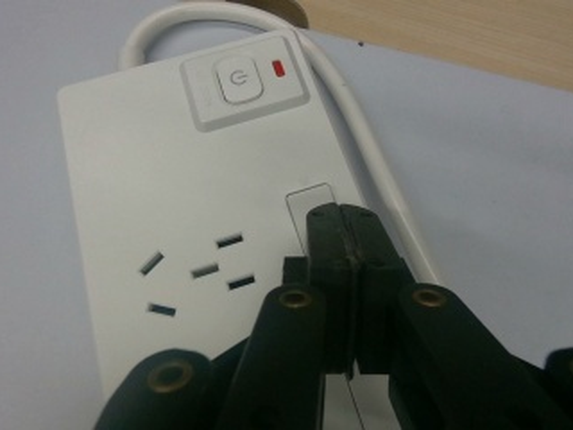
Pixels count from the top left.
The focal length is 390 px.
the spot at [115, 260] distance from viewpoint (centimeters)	11
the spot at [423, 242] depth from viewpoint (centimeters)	12
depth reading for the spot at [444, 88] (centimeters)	16
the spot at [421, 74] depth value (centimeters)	16
